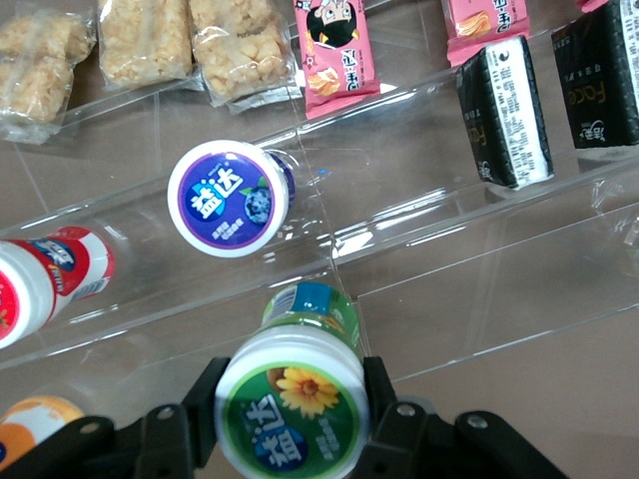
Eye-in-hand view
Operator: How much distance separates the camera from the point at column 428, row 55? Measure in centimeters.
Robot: 32.0 cm or so.
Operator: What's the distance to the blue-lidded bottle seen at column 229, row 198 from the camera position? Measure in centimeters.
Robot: 17.6 cm.
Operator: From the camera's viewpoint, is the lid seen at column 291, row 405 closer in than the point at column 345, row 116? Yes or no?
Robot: Yes.
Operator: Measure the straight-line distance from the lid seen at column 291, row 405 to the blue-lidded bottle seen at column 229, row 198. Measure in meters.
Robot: It comes to 0.095 m.
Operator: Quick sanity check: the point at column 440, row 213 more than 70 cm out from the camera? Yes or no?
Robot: No.
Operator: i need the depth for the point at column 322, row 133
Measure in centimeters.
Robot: Its depth is about 33.3 cm.
